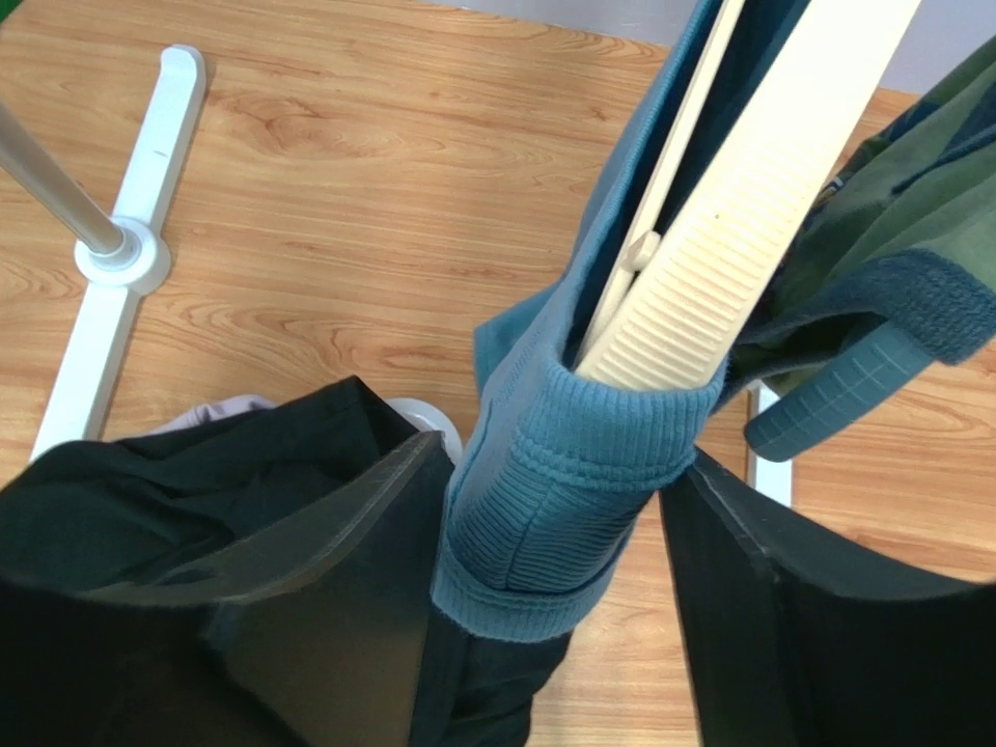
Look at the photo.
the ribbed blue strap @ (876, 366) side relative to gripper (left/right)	right
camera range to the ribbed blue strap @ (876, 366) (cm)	15
